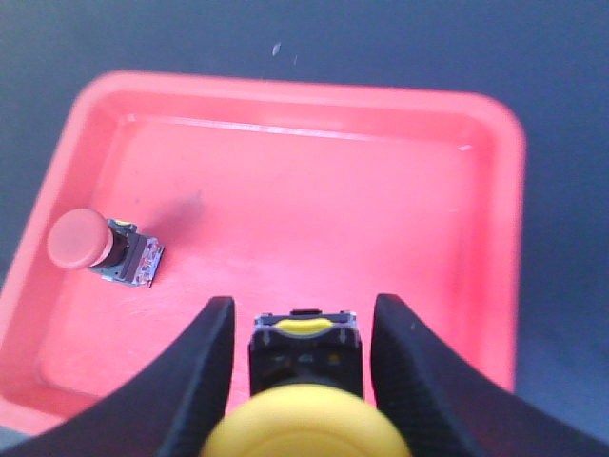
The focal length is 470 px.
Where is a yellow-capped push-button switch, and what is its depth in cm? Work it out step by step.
Position in the image: (290, 326)
Endpoints: (278, 327), (332, 325)
Apparent size = √((332 − 278)² + (327 − 325)²) = 54 px
True size ≈ 1.3 cm
Depth = focal length × true size / apparent size = 470 × 1.3 / 54 = 11.3 cm
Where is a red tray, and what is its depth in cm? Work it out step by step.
Position in the image: (288, 195)
Endpoints: (18, 249), (517, 273)
Apparent size = √((517 − 18)² + (273 − 249)²) = 500 px
True size ≈ 33.5 cm
Depth = focal length × true size / apparent size = 470 × 33.5 / 500 = 31.5 cm
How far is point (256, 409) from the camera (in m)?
0.087
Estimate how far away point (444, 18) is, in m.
0.379
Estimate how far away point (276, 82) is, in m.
0.387
